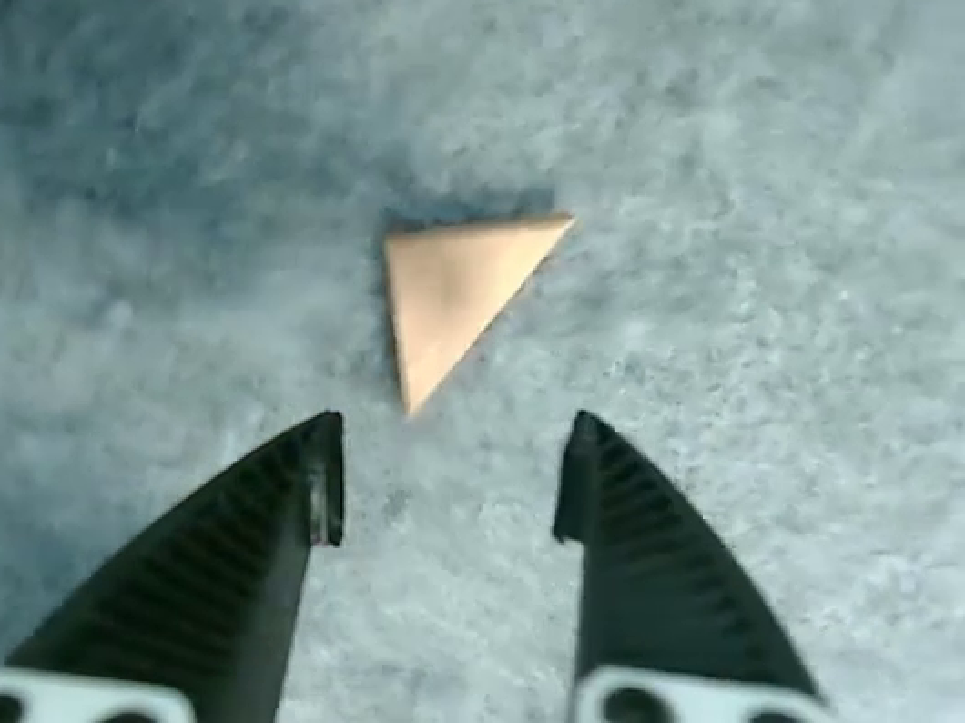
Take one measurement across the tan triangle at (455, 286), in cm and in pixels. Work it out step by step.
Physical span ≈ 2.4 cm
Edges: (394, 235), (493, 318)
Span in pixels = √((493 - 394)² + (318 - 235)²) = 129 px
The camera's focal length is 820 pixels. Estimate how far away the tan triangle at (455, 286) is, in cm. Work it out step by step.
Depth = focal length · physical span / span in pixels = 820 · 2.4 / 129 = 15.3 cm
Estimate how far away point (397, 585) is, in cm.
16.8
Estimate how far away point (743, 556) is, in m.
0.17
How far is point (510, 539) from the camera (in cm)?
16.7
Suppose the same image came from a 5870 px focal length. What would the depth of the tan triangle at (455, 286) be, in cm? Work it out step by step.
Depth = focal length · physical span / span in pixels = 5870 · 2.4 / 129 = 109.2 cm
